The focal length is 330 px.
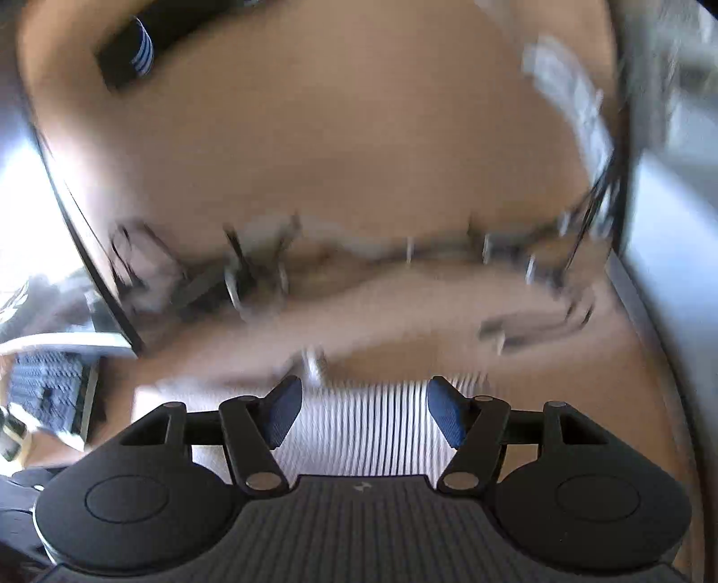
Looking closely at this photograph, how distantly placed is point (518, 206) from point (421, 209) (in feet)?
0.353

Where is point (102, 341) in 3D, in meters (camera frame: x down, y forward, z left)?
(0.028, 0.233, 0.220)

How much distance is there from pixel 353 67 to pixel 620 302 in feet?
1.067

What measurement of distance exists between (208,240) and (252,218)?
0.085 meters

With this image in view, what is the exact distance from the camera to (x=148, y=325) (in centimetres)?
43.5

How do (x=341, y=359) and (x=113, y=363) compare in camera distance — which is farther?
(x=113, y=363)

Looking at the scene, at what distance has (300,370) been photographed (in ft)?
0.976

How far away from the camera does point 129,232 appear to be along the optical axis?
436 millimetres

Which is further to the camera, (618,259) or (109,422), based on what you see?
(109,422)

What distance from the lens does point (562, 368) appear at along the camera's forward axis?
8.60 inches

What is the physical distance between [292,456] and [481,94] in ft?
1.163

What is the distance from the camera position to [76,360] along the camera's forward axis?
337 mm

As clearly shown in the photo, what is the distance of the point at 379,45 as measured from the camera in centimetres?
24.0

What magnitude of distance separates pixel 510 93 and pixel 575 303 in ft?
0.675

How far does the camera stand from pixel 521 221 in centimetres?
32.9

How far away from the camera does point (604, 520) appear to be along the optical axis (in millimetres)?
37

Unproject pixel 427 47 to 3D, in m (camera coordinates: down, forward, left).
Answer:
(-0.237, 0.235, -0.064)

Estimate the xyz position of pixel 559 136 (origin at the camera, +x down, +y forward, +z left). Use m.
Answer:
(-0.174, 0.264, -0.205)

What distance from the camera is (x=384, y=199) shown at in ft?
1.140

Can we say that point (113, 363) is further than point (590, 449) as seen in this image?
Yes

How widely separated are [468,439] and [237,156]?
365 millimetres

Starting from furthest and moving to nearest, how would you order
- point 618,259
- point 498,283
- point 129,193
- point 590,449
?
1. point 129,193
2. point 498,283
3. point 618,259
4. point 590,449

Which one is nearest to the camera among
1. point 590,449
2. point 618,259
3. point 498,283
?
point 590,449
